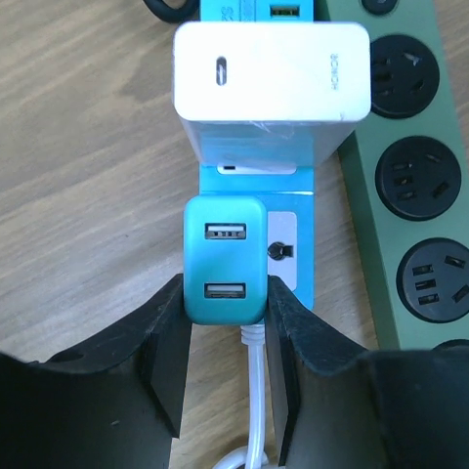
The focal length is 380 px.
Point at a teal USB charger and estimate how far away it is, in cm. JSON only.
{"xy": [225, 277], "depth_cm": 11.5}
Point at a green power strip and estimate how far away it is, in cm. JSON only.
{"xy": [411, 197], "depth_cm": 16.1}
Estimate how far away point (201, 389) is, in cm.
19.1
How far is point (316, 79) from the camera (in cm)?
10.5
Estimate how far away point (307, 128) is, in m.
0.110
